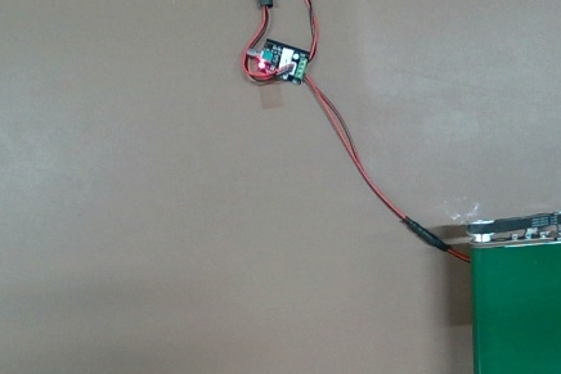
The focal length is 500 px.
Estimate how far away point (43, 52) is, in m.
0.533
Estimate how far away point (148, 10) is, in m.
0.527
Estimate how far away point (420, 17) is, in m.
0.527
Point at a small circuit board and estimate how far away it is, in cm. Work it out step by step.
Location: (286, 59)
Endpoints: (260, 54), (305, 69)
Size in pixels = √((305 - 260)² + (69 - 54)²) = 47 px
Actual size ≈ 5.0 cm
Depth = focal length × actual size / size in pixels = 500 × 5.0 / 47 = 53.2 cm
